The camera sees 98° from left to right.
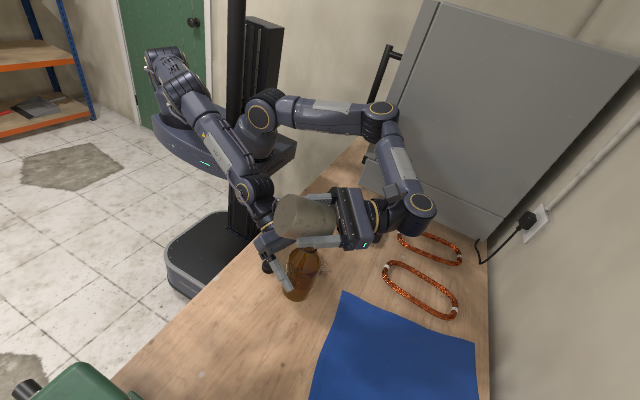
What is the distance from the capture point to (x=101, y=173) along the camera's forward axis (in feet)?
6.610

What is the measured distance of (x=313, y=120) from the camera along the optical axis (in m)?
0.769

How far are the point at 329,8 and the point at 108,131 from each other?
2.143 metres

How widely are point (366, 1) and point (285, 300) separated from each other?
4.585 feet

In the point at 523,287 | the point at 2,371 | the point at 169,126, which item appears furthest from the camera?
the point at 2,371

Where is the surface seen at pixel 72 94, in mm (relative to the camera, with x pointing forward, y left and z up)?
(2643, 2330, 993)

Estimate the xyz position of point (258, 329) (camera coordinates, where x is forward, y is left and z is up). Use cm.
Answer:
(56.5, 12.4, -26.1)

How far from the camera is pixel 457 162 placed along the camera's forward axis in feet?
2.691

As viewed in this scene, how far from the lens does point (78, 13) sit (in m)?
2.219

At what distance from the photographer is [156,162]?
2.240 m

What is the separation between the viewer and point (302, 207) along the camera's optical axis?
45.9 centimetres

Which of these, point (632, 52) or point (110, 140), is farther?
point (110, 140)

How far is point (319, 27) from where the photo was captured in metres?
1.484

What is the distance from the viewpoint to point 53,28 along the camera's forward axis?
2.318 meters

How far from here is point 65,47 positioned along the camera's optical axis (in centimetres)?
244.2

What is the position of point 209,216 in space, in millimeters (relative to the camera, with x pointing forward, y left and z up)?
(1598, 629, -94)

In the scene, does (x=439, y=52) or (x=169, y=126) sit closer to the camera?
(x=439, y=52)

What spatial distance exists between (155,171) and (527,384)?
2.391 metres

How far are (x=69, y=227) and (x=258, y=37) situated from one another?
159.6 centimetres

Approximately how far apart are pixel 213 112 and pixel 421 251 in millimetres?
678

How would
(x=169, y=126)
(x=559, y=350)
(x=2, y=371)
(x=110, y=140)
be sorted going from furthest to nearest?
(x=110, y=140) → (x=2, y=371) → (x=169, y=126) → (x=559, y=350)

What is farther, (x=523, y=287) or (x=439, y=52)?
(x=439, y=52)

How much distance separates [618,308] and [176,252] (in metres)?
1.495
